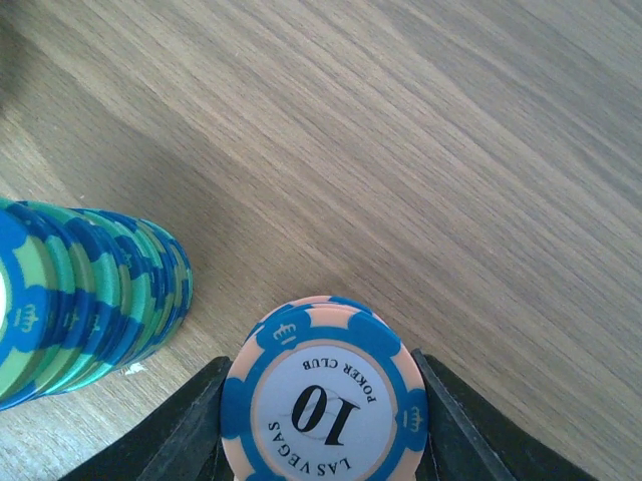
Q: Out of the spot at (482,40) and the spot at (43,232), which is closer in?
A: spot at (43,232)
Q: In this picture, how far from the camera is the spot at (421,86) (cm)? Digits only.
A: 12.0
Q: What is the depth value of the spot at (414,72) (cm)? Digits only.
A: 12.1
